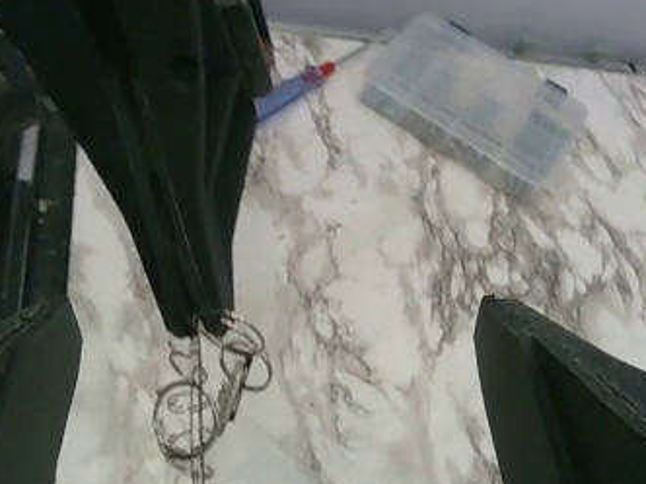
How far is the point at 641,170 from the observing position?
81.1cm

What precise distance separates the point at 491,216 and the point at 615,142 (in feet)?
0.70

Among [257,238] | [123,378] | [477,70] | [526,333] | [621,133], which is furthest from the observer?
[621,133]

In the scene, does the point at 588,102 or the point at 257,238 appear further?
the point at 588,102

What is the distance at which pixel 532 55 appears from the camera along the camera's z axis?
2.962 ft

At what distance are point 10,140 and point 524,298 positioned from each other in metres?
0.44

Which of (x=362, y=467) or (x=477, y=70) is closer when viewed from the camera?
(x=362, y=467)

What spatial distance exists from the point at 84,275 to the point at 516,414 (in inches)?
19.19

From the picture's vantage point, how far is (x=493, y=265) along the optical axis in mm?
678

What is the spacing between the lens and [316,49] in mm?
785

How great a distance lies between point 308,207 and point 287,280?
81 millimetres

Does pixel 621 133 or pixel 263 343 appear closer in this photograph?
pixel 263 343

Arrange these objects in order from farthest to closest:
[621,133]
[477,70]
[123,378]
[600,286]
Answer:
[621,133] → [477,70] → [600,286] → [123,378]

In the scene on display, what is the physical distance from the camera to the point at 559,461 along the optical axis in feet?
0.35

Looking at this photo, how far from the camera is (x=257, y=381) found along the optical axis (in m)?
0.55

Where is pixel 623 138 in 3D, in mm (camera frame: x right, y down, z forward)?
(328, -113, 835)

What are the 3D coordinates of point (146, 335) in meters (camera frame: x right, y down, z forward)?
(-0.128, 0.068, 0.553)

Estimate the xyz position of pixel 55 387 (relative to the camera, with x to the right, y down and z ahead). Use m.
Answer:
(-0.048, 0.026, 0.135)

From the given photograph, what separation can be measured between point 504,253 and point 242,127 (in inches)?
18.78

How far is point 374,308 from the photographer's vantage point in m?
0.62

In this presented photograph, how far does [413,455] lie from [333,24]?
51.1 centimetres

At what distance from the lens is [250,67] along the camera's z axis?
0.798ft

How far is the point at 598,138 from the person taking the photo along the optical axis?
0.82 meters
